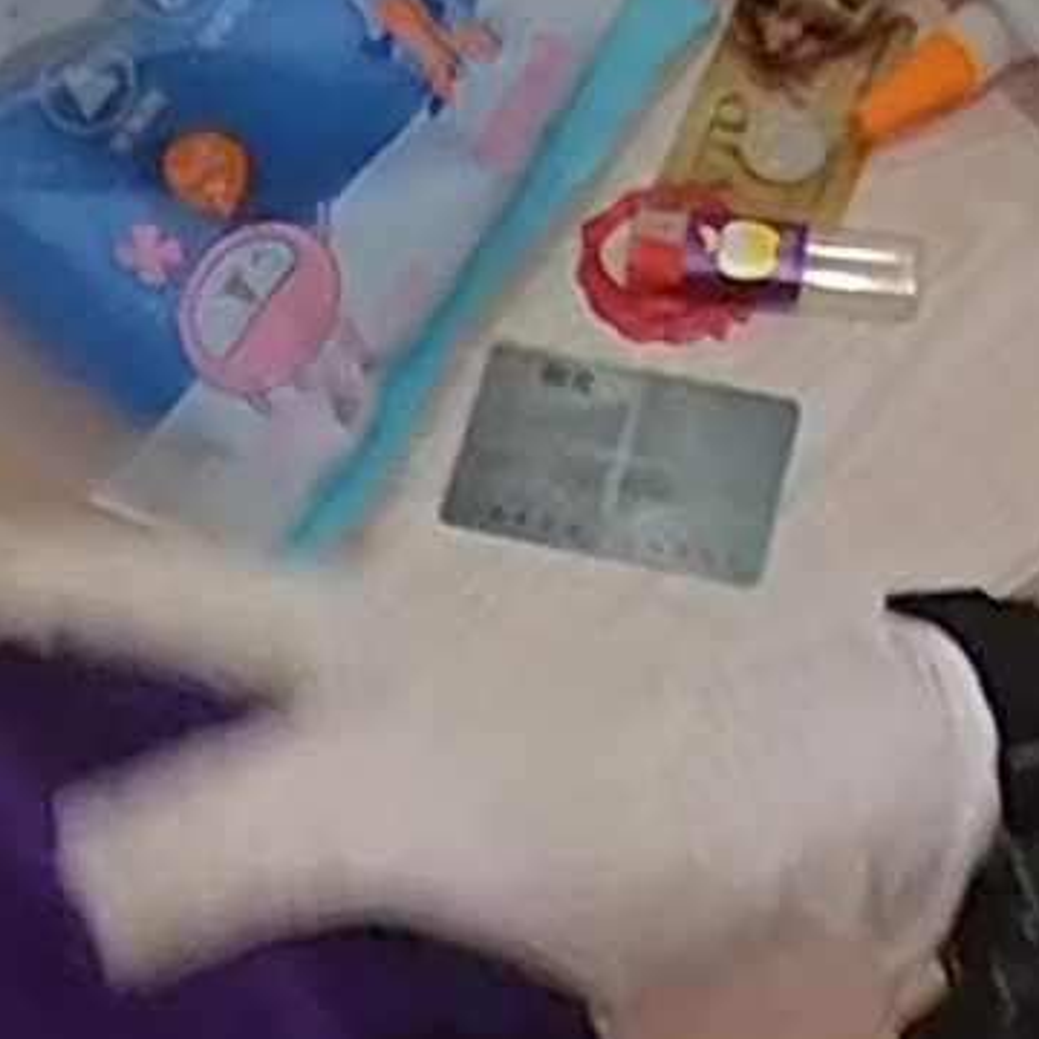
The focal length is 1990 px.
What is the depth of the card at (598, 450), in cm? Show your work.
Opposite edges: (464, 429), (783, 495)
Physical span: about 8.6 cm
Span in the image = sqrt((783 - 464)^2 + (495 - 429)^2) = 326 px
Distance = focal length * physical span / span in the image = 1990 * 8.6 / 326 = 52.5 cm
